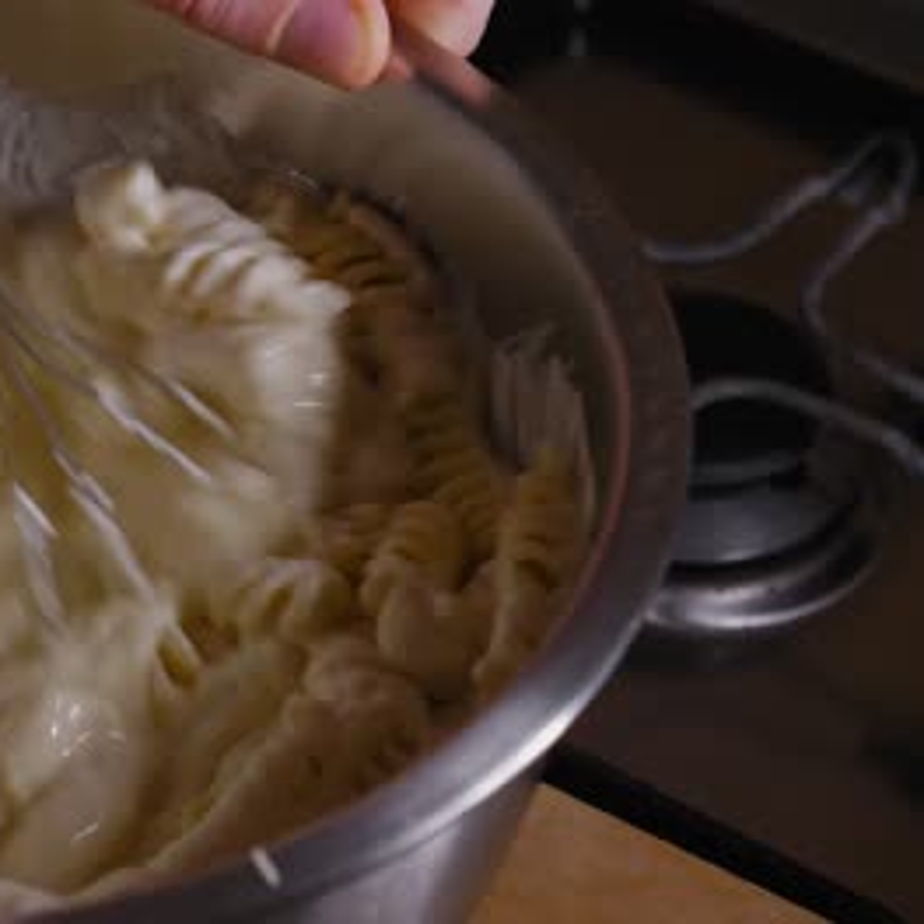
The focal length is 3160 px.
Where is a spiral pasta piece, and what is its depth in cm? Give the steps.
Position in the image: (201, 250)
Edges: (82, 190), (327, 316)
Apparent size = √((327 - 82)² + (316 - 190)²) = 276 px
Actual size ≈ 4.7 cm
Depth = focal length · actual size / apparent size = 3160 · 4.7 / 276 = 53.8 cm
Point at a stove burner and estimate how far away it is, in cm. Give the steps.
Position in the image: (761, 484)
Edges: (750, 302), (768, 628)
Apparent size = √((768 - 750)² + (628 - 302)²) = 326 px
Actual size ≈ 5.9 cm
Depth = focal length · actual size / apparent size = 3160 · 5.9 / 326 = 57.2 cm
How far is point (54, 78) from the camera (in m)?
0.56
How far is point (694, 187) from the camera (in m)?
0.65
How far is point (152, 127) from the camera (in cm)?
56.4
